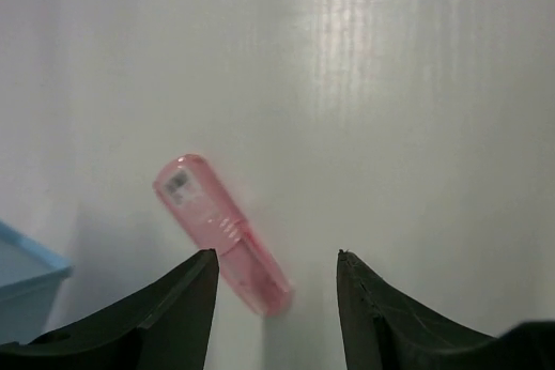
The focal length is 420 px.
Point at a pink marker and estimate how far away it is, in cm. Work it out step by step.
Position in the image: (222, 234)
Edges: (170, 163), (283, 309)
Size in pixels = sqrt((283 - 170)**2 + (309 - 163)**2) = 185 px
True size ~ 9.0 cm
Depth = focal length * true size / size in pixels = 420 * 9.0 / 185 = 20.4 cm
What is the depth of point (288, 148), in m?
0.192
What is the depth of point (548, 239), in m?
0.172
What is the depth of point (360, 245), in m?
0.190
